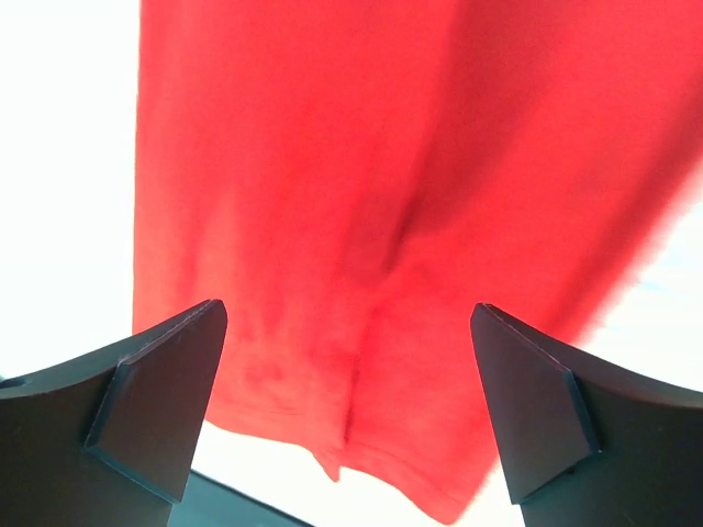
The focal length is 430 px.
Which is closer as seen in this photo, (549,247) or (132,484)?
(132,484)

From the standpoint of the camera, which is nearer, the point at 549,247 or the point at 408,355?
the point at 549,247

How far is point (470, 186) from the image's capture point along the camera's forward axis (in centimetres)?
16.8

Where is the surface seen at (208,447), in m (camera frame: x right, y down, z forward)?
(-0.089, 0.113, 0.262)

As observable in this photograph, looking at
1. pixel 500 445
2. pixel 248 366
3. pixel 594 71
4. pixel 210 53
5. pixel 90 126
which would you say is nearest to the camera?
pixel 500 445

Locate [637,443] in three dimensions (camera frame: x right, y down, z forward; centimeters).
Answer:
(4.3, 2.7, 6.4)

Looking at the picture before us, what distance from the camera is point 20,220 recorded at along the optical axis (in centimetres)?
21.9

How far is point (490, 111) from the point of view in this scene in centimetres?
15.5

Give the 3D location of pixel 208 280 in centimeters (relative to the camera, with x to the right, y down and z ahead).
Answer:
(-7.2, 0.9, 21.2)

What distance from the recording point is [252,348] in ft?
0.717

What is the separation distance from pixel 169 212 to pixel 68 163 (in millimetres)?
54

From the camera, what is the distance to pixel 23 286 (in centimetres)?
23.7

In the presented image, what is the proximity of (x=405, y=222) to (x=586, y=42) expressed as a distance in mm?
88

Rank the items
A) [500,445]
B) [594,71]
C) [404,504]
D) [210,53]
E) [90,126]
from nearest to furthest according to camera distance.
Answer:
[500,445] → [594,71] → [210,53] → [90,126] → [404,504]

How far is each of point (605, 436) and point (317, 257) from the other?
0.457ft

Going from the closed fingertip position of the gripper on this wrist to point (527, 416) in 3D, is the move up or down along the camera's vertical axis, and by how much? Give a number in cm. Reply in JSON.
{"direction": "down", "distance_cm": 1.9}

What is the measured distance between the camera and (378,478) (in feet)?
0.805

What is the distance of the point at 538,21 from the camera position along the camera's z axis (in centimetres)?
14.1

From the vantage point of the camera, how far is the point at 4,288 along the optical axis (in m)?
0.240

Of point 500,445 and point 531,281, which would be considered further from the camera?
point 531,281

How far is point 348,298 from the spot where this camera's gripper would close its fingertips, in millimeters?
47

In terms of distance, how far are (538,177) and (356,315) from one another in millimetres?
96

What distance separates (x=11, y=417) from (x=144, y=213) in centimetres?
16.0

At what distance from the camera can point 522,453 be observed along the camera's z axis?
108 mm

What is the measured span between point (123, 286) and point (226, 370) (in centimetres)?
7.0

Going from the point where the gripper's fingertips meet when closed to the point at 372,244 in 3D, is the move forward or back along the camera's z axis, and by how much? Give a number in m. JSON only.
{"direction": "forward", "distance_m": 0.038}

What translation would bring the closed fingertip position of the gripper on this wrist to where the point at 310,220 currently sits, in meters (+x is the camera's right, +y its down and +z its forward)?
(-0.016, -0.037, 0.039)
